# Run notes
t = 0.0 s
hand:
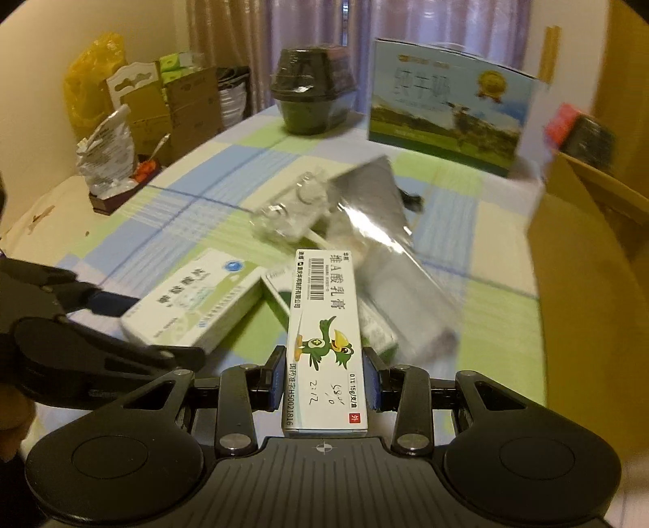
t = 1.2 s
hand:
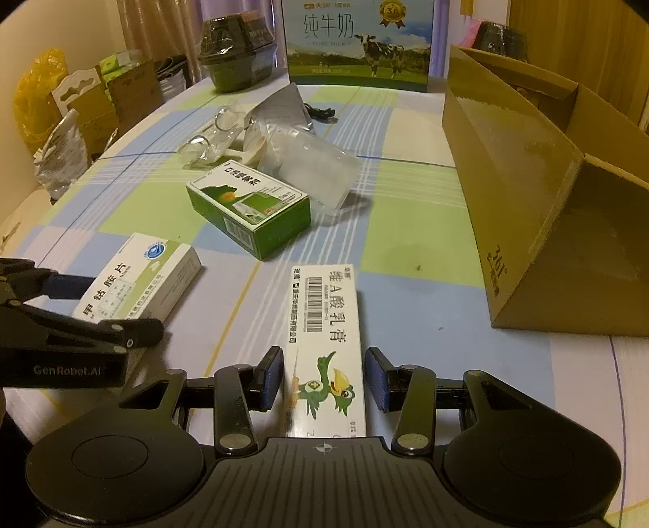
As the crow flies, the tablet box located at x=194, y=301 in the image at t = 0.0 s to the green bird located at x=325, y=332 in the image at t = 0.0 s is 13 centimeters.
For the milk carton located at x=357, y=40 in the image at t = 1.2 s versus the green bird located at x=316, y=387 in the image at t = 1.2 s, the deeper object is the milk carton.
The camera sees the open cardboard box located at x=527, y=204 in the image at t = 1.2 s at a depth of 13 centimeters.
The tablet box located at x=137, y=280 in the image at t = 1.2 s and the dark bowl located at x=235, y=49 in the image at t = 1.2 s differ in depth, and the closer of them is the tablet box.
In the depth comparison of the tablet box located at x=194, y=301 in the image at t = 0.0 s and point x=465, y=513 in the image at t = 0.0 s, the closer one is point x=465, y=513 in the image at t = 0.0 s.
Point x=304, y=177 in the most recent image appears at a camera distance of 27 centimeters.
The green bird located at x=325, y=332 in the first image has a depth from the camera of 14 centimeters.
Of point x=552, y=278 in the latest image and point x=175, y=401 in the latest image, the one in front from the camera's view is point x=175, y=401 in the latest image.
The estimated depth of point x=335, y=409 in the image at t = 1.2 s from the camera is 12 centimeters.
